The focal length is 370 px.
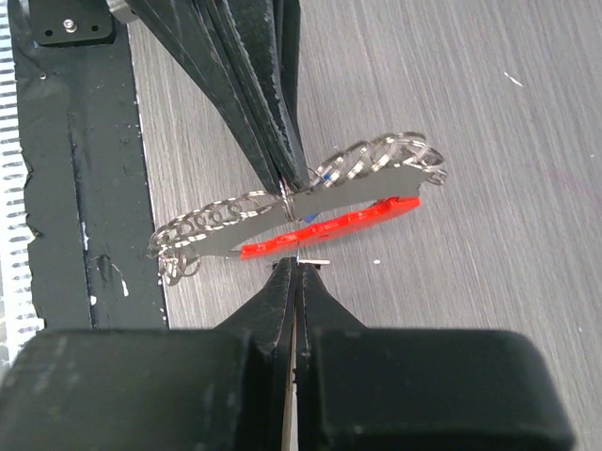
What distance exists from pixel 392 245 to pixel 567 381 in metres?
0.205

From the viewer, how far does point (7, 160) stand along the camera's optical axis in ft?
1.036

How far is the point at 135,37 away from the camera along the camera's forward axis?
13.54 inches

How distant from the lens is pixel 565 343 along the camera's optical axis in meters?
0.342

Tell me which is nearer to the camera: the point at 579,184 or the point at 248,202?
the point at 248,202

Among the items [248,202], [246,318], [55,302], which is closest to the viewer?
[246,318]

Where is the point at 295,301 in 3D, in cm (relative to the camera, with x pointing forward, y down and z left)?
(10.1, 2.1, 0.2)

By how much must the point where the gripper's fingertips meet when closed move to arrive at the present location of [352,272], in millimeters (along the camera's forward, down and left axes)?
(183, 24, -48)

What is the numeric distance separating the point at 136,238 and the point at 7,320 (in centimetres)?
12.1

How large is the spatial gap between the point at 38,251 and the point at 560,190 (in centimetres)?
48.7

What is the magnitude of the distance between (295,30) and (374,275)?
0.236 m

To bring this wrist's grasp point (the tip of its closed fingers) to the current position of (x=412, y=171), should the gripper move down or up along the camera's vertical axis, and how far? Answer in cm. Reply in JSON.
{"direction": "up", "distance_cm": 3.9}

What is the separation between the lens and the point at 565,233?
35.7cm

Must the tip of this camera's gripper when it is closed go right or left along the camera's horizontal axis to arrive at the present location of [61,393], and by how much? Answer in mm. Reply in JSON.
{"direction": "left", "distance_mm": 18}

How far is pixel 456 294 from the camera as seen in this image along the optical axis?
338 millimetres

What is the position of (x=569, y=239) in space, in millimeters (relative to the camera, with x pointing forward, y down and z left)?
(357, 14, -262)

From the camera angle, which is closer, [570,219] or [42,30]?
[42,30]

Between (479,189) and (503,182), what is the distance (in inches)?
1.07

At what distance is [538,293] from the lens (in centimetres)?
34.6

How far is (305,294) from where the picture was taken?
10.4cm

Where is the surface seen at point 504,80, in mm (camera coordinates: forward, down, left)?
(374, -149, -208)

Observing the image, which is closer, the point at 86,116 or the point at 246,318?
the point at 246,318

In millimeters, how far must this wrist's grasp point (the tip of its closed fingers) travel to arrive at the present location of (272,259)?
179

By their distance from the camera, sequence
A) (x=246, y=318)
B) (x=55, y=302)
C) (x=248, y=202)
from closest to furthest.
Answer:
(x=246, y=318) < (x=248, y=202) < (x=55, y=302)

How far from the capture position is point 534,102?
374mm

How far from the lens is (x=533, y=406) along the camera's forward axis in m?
0.030

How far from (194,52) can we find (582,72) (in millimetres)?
445
